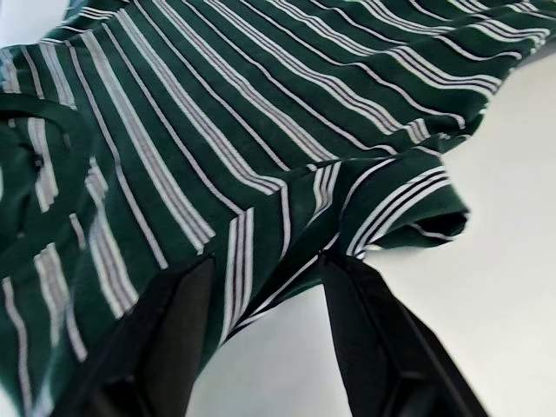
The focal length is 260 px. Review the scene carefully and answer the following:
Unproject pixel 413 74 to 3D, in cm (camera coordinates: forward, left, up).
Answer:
(16.1, -8.4, 9.2)

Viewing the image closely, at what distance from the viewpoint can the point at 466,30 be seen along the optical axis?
0.164 m

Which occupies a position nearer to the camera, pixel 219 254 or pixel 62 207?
pixel 219 254

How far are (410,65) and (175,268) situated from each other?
0.181 metres

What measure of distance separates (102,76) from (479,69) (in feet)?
0.889

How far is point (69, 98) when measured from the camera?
0.206m

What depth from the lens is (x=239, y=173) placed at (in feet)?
0.507

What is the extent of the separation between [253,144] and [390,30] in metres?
0.128

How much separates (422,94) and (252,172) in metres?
0.110

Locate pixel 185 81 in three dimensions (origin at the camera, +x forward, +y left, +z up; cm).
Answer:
(20.1, 6.9, 11.0)

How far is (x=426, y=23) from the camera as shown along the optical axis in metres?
0.179

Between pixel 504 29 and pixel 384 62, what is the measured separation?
0.249 feet

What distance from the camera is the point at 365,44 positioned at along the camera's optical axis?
0.600 ft

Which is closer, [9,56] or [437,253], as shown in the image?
[437,253]

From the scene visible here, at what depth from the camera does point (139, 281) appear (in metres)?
0.123

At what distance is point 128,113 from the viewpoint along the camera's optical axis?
19.2cm

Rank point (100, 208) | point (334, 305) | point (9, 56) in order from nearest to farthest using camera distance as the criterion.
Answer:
point (334, 305) → point (100, 208) → point (9, 56)

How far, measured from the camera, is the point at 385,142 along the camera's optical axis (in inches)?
5.79

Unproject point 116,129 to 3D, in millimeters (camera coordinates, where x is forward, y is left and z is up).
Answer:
(185, 112, 67)

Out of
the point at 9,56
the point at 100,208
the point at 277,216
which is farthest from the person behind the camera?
the point at 9,56

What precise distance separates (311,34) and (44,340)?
25.6 centimetres

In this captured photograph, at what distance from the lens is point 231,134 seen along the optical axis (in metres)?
0.170
